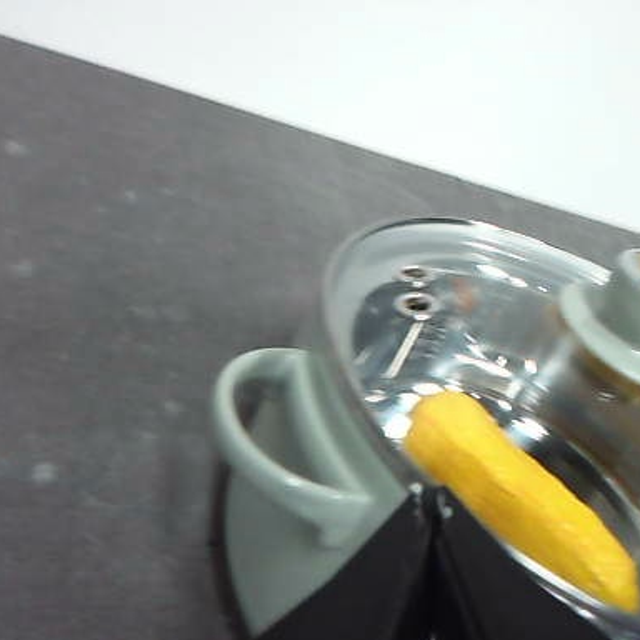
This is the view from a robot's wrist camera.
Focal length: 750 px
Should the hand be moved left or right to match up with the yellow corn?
right
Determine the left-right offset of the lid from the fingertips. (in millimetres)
right: 88 millimeters
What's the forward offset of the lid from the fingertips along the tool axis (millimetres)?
roughly 232 millimeters
